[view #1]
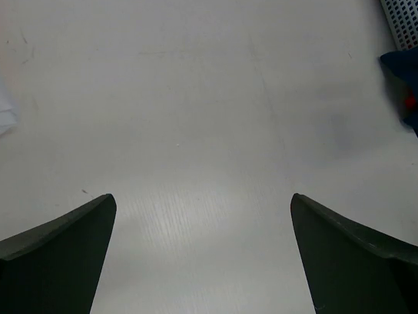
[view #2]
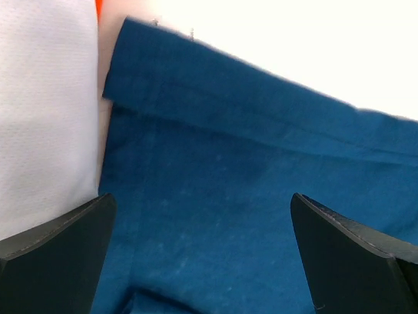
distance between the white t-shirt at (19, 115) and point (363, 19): 178 mm
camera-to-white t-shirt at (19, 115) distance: 97 mm
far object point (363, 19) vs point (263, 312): point (263, 312)
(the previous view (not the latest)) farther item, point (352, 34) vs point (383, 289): point (352, 34)
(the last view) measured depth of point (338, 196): 199 mm
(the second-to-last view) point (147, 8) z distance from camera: 449 mm
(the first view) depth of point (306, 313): 434 mm
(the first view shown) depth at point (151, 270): 372 mm
